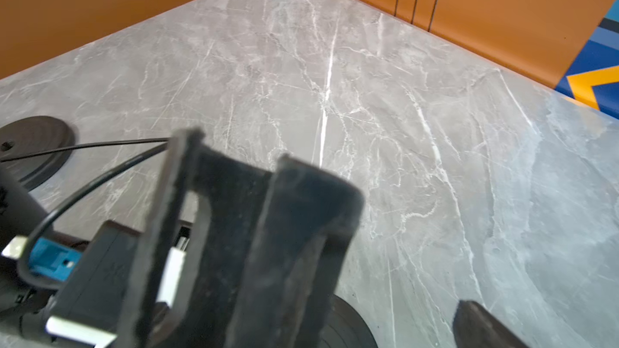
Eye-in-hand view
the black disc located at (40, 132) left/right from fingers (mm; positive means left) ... +334
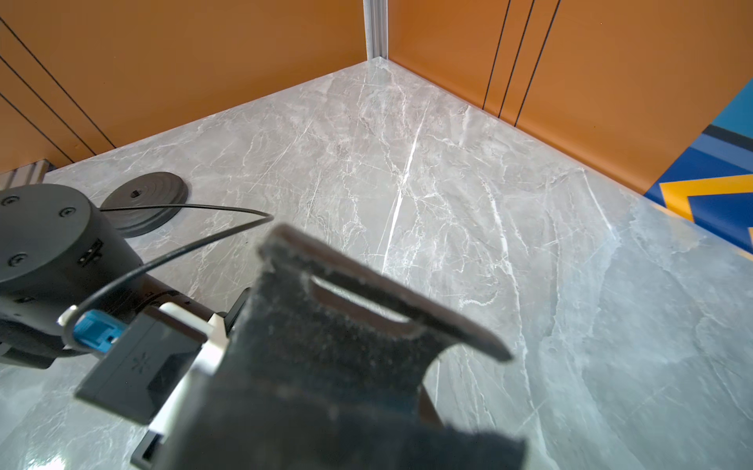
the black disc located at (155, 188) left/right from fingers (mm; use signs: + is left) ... +309
